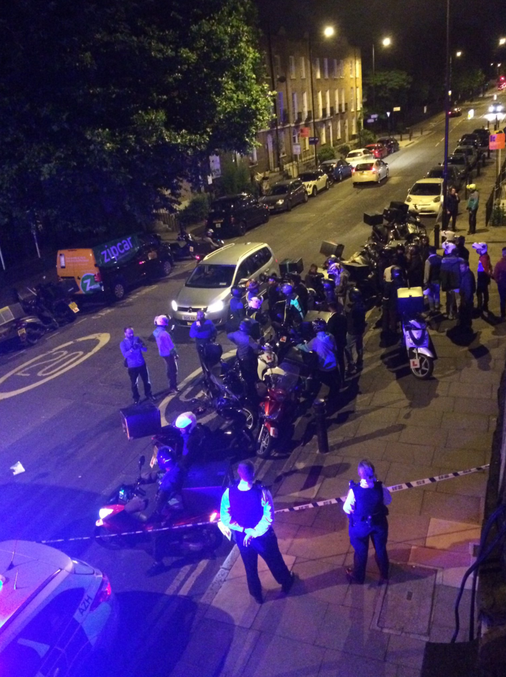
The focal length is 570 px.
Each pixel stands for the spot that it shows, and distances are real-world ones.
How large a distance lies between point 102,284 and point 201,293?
160 inches

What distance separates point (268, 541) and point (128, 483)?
3.10 metres

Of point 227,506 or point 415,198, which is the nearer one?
point 227,506

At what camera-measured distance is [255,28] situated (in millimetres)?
35125

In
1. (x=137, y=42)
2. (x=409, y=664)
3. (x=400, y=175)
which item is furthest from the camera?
(x=400, y=175)

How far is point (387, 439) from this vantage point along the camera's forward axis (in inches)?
318

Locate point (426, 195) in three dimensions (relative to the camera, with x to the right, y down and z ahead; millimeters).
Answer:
(7388, -6096, 24047)

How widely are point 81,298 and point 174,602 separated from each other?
12472mm

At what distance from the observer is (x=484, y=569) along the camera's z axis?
8.48 feet

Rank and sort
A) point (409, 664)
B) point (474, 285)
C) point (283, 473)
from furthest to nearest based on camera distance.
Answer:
point (474, 285) → point (283, 473) → point (409, 664)

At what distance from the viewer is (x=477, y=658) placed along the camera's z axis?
2213 millimetres

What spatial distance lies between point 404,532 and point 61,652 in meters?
3.62

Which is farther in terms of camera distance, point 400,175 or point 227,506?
point 400,175

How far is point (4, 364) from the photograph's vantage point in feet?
42.3

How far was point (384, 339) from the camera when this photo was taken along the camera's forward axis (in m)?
11.7

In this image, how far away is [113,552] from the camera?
657 centimetres

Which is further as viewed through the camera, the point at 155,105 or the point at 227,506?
the point at 155,105

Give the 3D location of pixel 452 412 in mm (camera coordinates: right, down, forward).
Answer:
(3006, 1118, 8523)

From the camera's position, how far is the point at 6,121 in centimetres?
1623

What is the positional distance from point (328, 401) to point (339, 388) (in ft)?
0.93

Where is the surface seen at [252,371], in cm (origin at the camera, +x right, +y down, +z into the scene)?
(-1, 51, 872)

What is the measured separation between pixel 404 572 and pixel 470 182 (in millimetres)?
28548

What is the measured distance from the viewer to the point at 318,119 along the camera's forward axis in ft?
166
